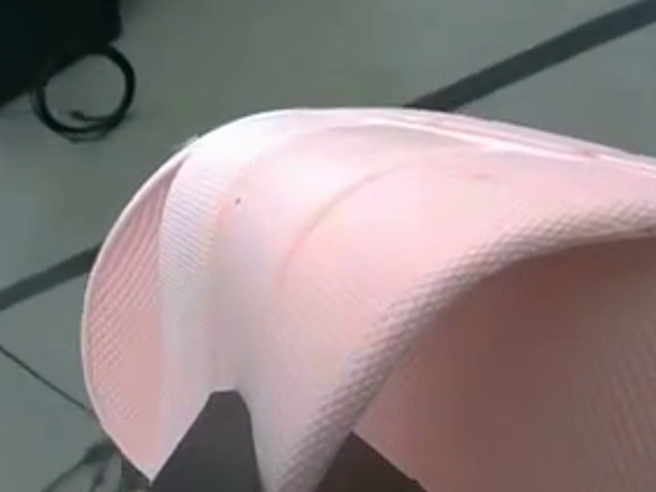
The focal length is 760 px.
distant one of point <398, 252>, point <475, 448> ... point <475, 448>
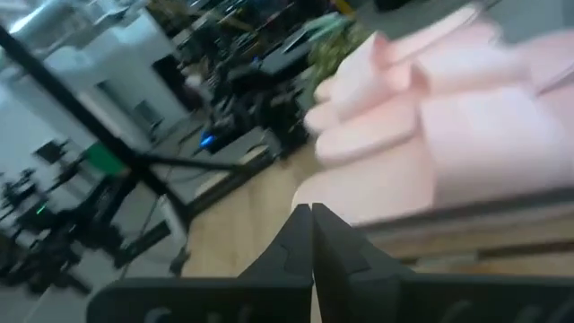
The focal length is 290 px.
distant one of point <571, 166>, point <143, 40> ... point <143, 40>
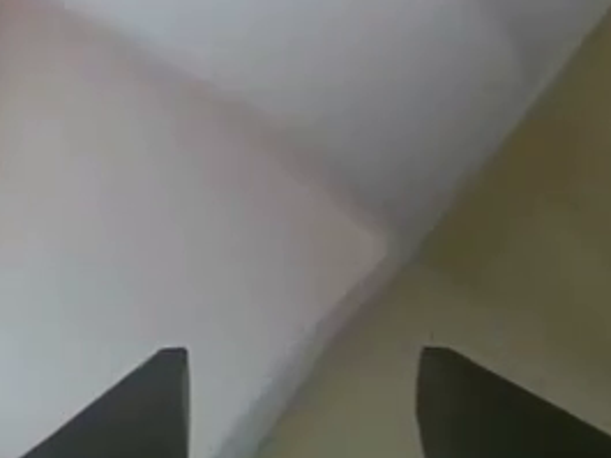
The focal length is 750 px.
distant one of point <183, 371>, point <499, 141> ... point <499, 141>
